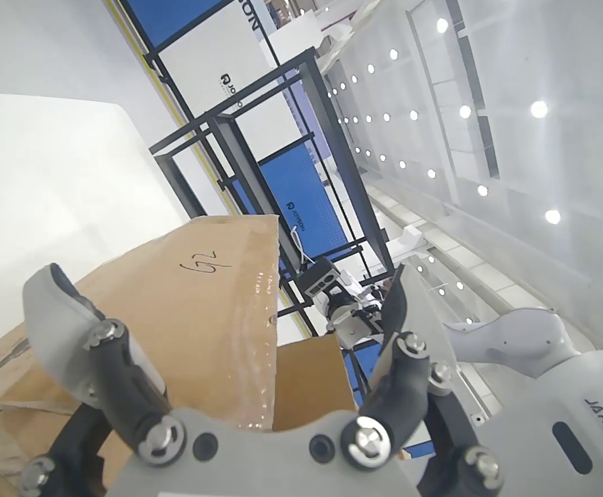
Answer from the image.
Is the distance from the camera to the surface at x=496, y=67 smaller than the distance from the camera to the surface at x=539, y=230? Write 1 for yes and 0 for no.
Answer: 1
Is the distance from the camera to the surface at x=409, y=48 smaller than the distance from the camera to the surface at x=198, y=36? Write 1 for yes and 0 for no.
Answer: 0
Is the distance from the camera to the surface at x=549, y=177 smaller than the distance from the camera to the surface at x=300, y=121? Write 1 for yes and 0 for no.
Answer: 0
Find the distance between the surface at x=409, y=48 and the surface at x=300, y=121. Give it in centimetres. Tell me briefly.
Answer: Estimated: 388 cm.
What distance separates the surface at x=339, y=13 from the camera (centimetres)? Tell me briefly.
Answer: Roughly 487 cm.
